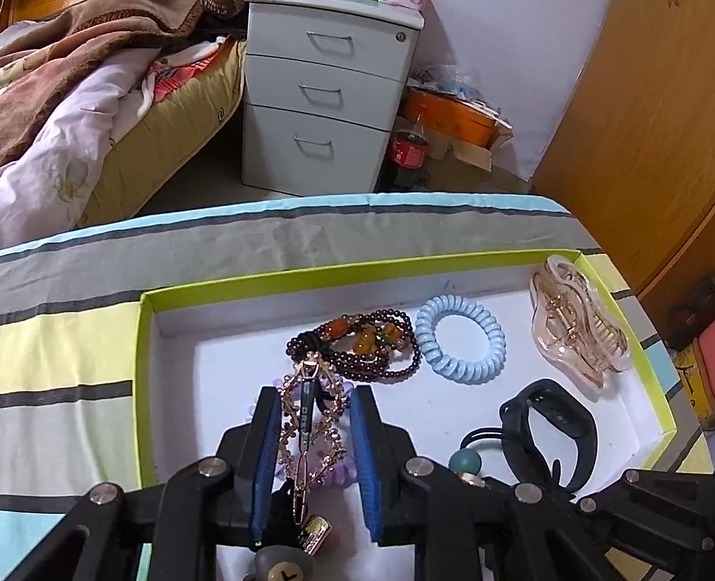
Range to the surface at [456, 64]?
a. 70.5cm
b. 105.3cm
b
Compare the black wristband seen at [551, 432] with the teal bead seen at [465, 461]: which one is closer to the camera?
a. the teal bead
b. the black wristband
a
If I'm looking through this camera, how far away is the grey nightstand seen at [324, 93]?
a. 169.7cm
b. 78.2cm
b
